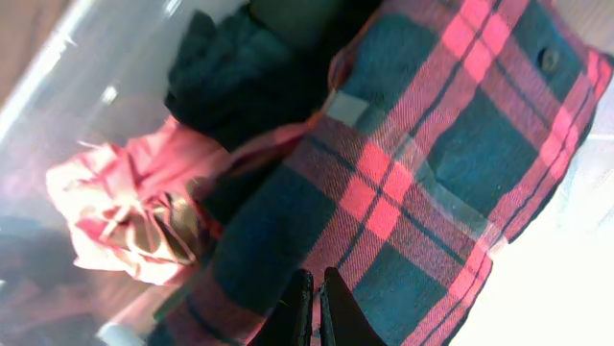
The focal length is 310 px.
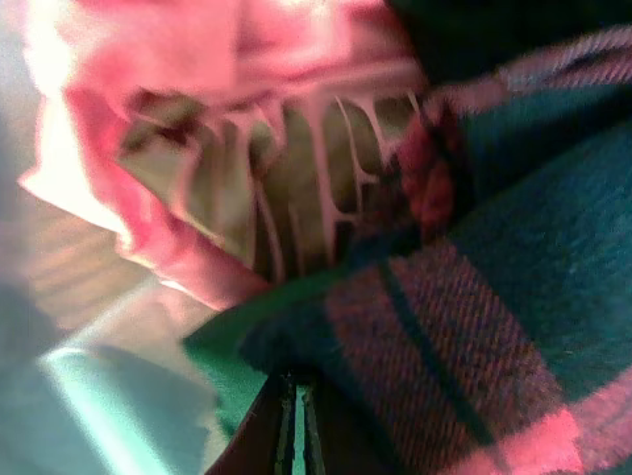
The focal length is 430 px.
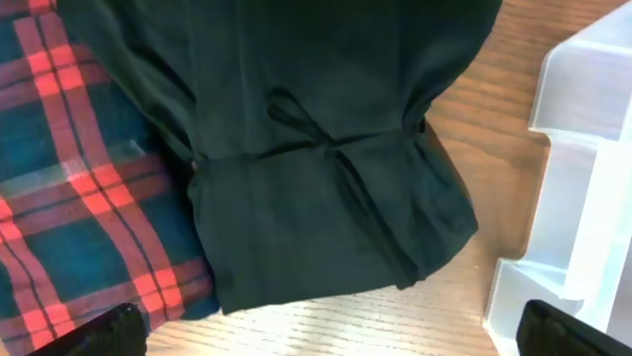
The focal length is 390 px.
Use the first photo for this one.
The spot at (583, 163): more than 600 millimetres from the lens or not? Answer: Nope
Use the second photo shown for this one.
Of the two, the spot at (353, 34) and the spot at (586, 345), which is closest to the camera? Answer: The spot at (586, 345)
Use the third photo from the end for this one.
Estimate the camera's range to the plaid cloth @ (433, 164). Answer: 134 millimetres
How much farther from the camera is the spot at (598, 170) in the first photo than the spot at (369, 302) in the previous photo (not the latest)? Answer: 163 millimetres
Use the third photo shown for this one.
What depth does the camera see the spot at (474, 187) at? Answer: 303 millimetres
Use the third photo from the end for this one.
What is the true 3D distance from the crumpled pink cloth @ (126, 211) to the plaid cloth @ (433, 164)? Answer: 189 millimetres
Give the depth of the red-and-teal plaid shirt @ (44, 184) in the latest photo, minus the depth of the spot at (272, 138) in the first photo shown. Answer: 115 millimetres
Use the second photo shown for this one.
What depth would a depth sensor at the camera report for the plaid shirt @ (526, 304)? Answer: 73 millimetres
